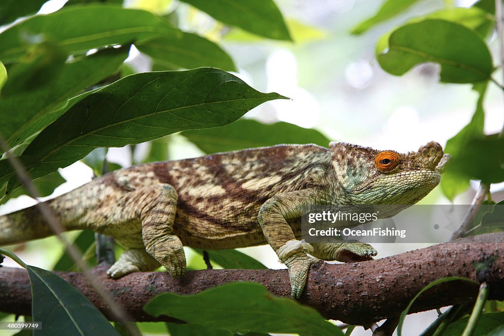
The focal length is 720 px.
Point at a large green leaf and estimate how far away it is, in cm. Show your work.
Position in the image: (143, 112)
Edges: (0, 163), (282, 96)
Span in pixels = sqrt((282 - 0)^2 + (163 - 96)^2) = 290 px
Physical span: about 19.0 cm
Depth = focal length * physical span / span in pixels = 720 * 19.0 / 290 = 47.2 cm
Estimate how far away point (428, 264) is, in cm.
43.7
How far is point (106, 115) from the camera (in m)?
0.472
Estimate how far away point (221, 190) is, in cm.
57.9
